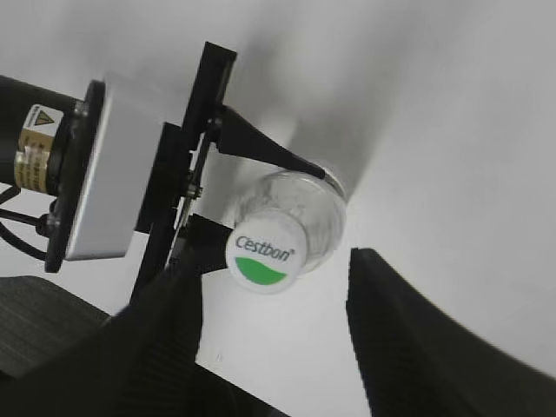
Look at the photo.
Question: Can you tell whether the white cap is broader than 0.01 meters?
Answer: yes

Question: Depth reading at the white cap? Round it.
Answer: around 0.18 meters

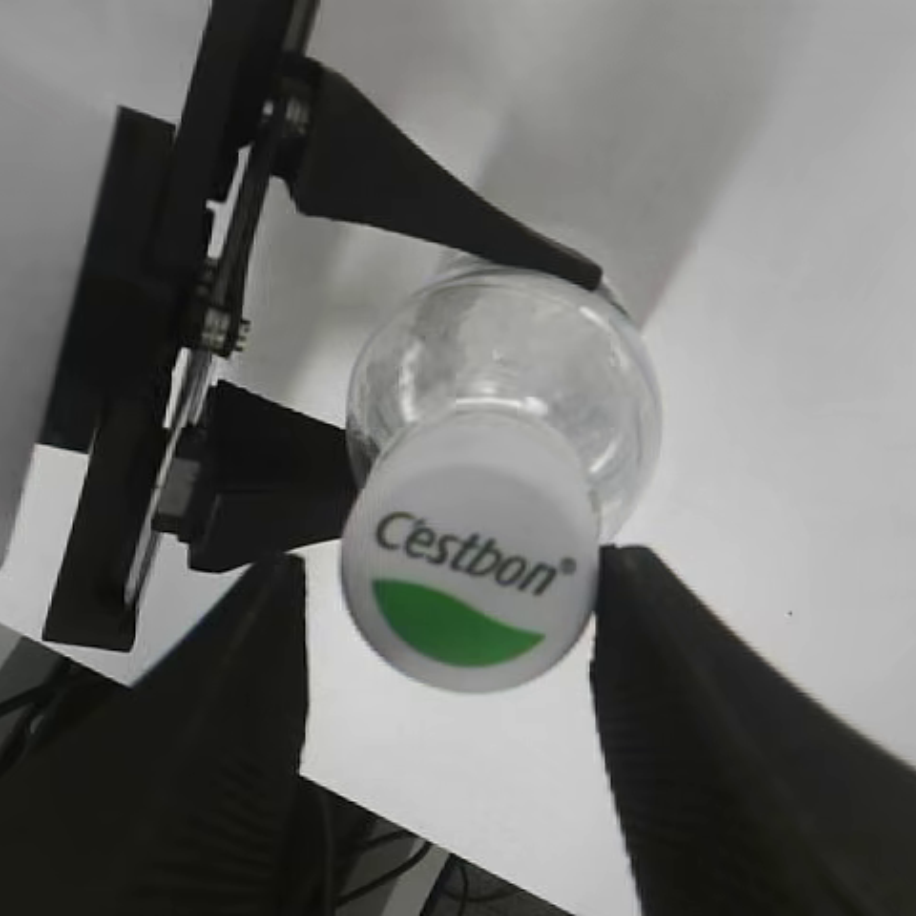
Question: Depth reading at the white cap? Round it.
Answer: around 0.12 meters

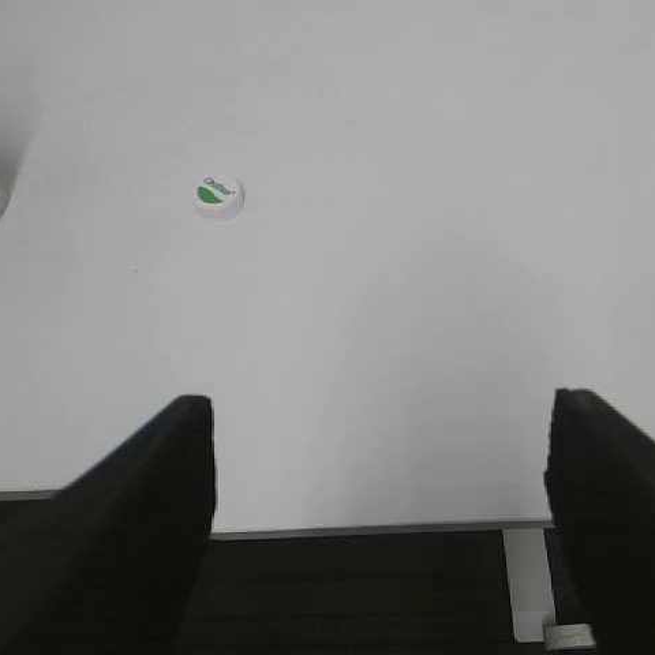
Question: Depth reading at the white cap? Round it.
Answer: around 0.44 meters

